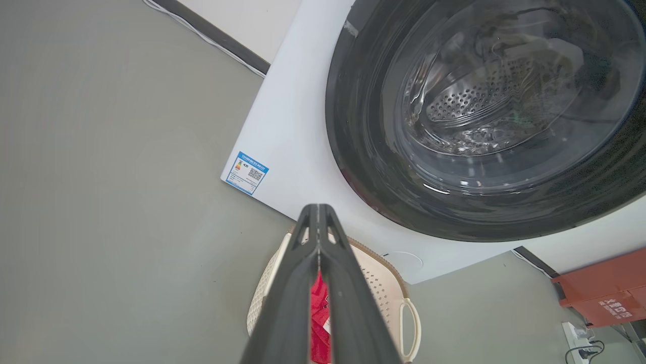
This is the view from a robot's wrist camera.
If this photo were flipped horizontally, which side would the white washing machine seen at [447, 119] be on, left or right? left
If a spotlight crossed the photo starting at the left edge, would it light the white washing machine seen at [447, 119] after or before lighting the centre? after
